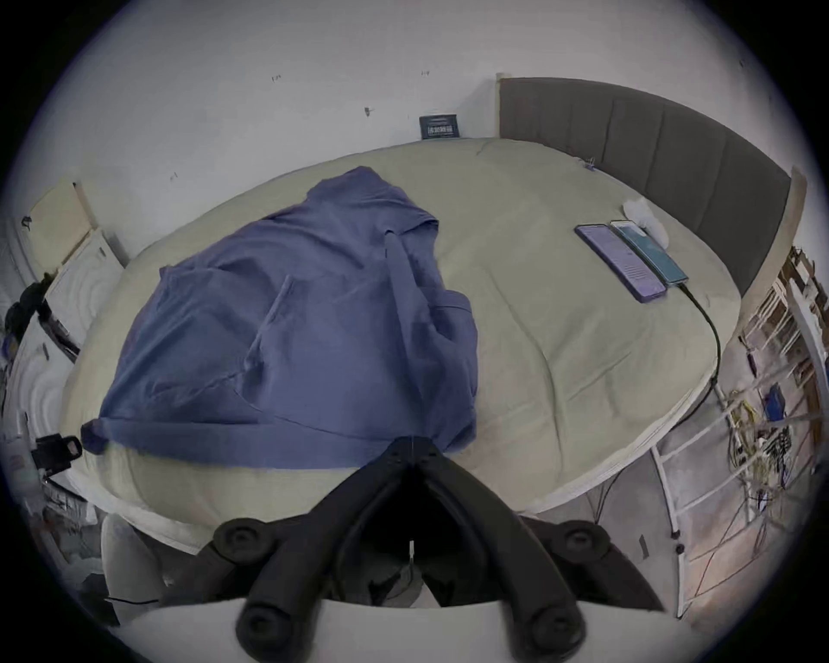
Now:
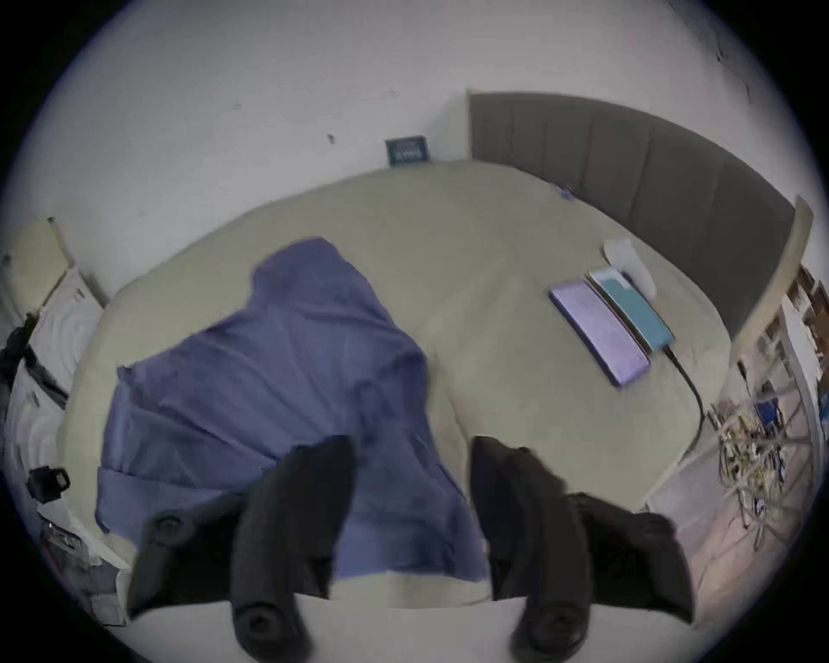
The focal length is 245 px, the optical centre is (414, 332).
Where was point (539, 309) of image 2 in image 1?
[567, 237]
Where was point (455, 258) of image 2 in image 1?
[491, 198]
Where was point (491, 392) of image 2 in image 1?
[531, 286]
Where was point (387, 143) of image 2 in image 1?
[421, 119]
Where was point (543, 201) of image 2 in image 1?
[567, 169]
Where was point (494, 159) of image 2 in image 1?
[522, 137]
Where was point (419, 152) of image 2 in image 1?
[451, 128]
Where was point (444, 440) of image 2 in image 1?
[491, 318]
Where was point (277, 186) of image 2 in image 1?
[313, 152]
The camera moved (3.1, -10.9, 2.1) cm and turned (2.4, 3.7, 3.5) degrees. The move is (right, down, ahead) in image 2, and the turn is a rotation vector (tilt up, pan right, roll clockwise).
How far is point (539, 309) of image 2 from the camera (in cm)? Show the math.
In image 1: (567, 237)
Lens distortion: too large to triangulate
Depth by eye ≈ 30.0 cm
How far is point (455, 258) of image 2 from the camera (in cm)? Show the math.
In image 1: (491, 198)
Lens distortion: too large to triangulate
Depth by eye ≈ 37.6 cm
